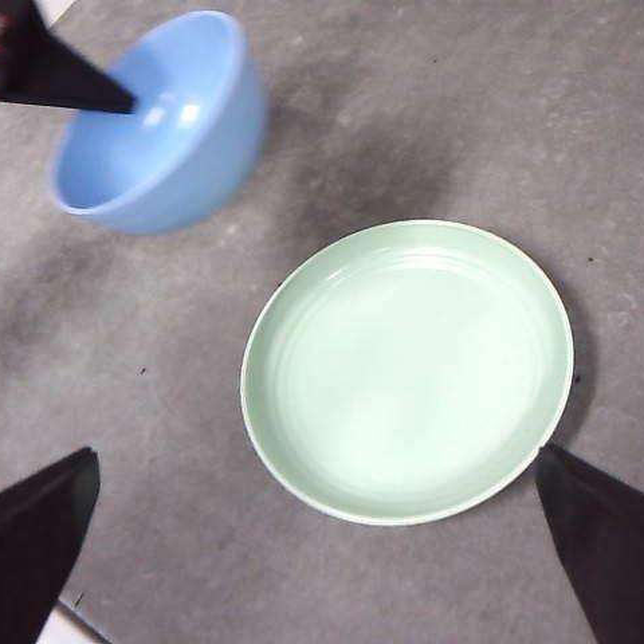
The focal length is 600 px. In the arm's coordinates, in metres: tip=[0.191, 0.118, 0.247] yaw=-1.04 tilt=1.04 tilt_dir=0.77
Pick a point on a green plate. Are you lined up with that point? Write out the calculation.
Green plate: at (407, 368)
Going straight down, the gripper lands at: (495, 635)
Error right in the picture ≈ -0.027 m
Error up in the picture ≈ 0.148 m
Picture right, in the arm's axes = (cos(yaw), sin(yaw)) = (cos(-1.04), sin(-1.04)) = (0.506, -0.862)
Picture up, in the arm's axes = (-sin(yaw), cos(yaw)) = (0.862, 0.506)
Move = error right × picture right + error up × picture up = -0.027 × (0.506, -0.862) + 0.148 × (0.862, 0.506) = (0.114, 0.098) m
New position = tip + move = (0.191, 0.118) + (0.114, 0.098) = (0.305, 0.216) m
Length of the move = √(0.114² + 0.098²) = 0.150 m
Lined up (within 0.02 m)? 0.150 ≥ 0.02, so no
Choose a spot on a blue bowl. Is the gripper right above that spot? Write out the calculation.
Blue bowl: at (187, 164)
Going straight down, the gripper lands at: (495, 635)
Error right in the picture ≈ -0.097 m
Error up in the picture ≈ 0.200 m
Picture right, in the arm's axes = (cos(yaw), sin(yaw)) = (cos(-1.04), sin(-1.04)) = (0.506, -0.862)
Picture up, in the arm's axes = (-sin(yaw), cos(yaw)) = (0.862, 0.506)
Move = error right × picture right + error up × picture up = -0.097 × (0.506, -0.862) + 0.200 × (0.862, 0.506) = (0.123, 0.185) m
New position = tip + move = (0.191, 0.118) + (0.123, 0.185) = (0.314, 0.303) m
Length of the move = √(0.123² + 0.185²) = 0.222 m
Lined up (within 0.02 m)? 0.222 ≥ 0.02, so no
